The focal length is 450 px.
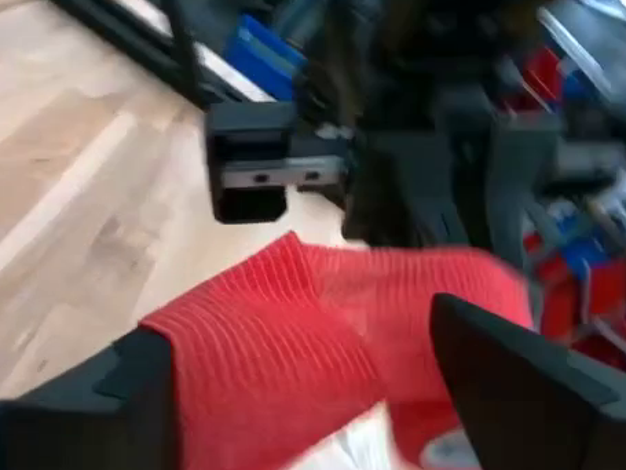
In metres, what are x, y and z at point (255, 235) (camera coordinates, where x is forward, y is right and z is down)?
(0.424, -0.056, 0.000)

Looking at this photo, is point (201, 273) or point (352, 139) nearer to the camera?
point (352, 139)

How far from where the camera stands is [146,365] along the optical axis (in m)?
0.07

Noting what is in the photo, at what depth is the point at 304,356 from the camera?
95 millimetres

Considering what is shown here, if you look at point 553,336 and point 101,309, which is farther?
point 553,336

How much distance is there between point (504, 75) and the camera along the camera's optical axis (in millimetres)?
180

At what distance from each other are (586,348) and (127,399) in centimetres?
330.5

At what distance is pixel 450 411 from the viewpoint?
0.10m

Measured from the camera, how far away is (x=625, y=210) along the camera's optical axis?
9.513 ft

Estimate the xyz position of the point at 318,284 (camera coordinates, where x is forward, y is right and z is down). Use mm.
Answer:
(111, 1, 12)

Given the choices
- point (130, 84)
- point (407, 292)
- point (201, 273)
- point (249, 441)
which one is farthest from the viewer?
point (130, 84)

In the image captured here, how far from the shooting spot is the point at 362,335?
0.341 ft

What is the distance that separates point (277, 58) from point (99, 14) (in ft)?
4.86

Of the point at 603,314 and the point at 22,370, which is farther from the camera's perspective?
the point at 603,314

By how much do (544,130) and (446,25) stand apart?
52mm

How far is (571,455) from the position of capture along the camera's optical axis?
0.216ft

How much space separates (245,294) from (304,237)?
378 mm

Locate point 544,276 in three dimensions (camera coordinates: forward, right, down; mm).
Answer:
(3133, 1568, 281)

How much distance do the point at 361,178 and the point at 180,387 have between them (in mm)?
111

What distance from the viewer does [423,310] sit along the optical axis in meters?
0.11

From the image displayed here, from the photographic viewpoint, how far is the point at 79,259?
275 millimetres

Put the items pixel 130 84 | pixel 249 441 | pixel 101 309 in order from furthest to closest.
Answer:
1. pixel 130 84
2. pixel 101 309
3. pixel 249 441

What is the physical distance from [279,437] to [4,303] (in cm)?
20.9
